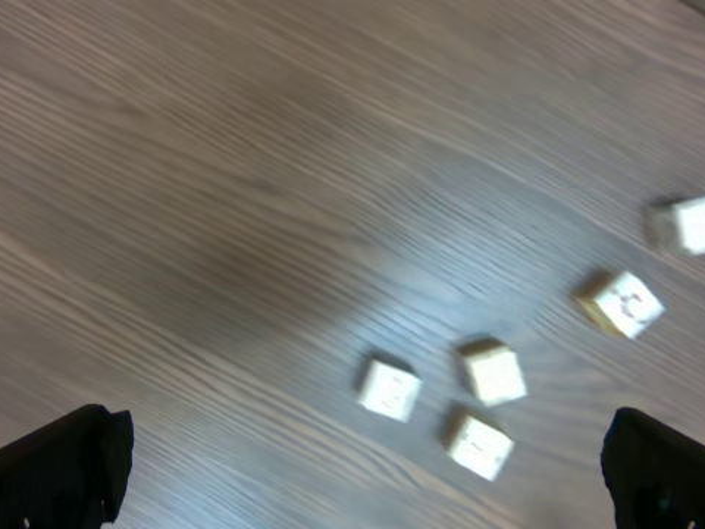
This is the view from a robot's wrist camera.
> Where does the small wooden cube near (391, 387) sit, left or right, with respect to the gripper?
Right
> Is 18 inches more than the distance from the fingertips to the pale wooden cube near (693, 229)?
Yes
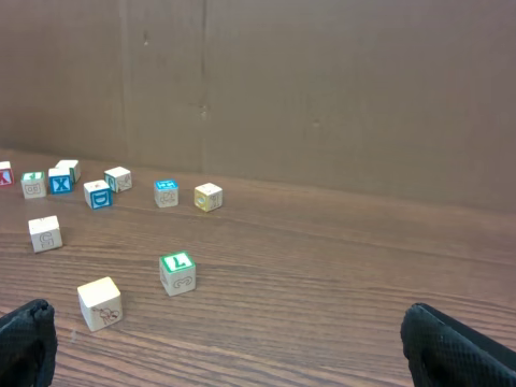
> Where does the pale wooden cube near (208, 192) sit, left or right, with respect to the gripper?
Left
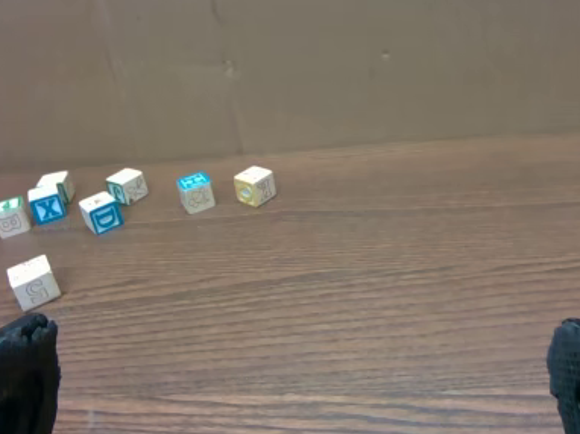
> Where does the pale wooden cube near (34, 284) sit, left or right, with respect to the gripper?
Left
